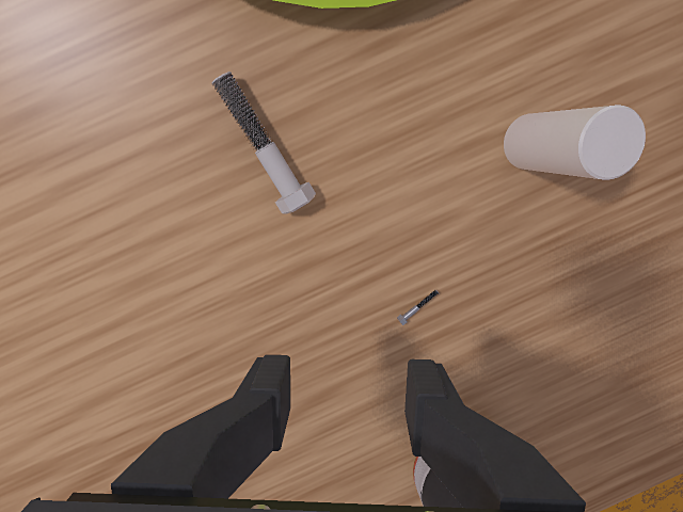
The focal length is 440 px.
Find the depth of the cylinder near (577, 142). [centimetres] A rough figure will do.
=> 19 cm
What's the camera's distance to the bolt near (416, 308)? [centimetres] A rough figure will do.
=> 27 cm
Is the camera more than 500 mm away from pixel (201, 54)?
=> No
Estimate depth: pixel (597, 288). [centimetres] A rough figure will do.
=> 29 cm
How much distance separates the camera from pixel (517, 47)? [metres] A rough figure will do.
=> 0.24 m
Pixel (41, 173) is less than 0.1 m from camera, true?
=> No
